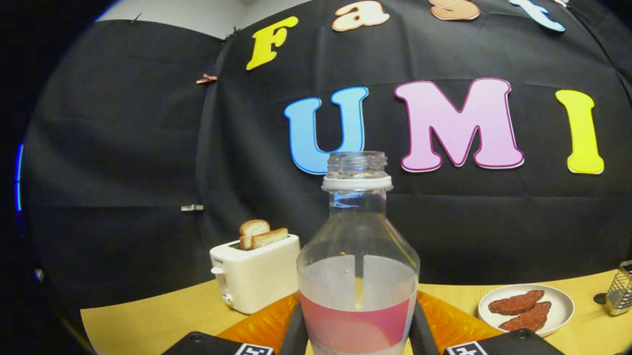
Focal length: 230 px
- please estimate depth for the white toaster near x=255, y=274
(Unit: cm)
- approximately 45.1 cm
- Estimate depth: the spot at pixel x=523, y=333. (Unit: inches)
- approximately 1.7 in
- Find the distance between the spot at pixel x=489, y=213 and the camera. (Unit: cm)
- approximately 47.0 cm
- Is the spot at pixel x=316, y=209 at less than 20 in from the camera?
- no
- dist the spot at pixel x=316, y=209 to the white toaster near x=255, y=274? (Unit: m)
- approximately 0.357 m
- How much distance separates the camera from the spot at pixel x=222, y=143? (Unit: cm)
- approximately 108.3 cm
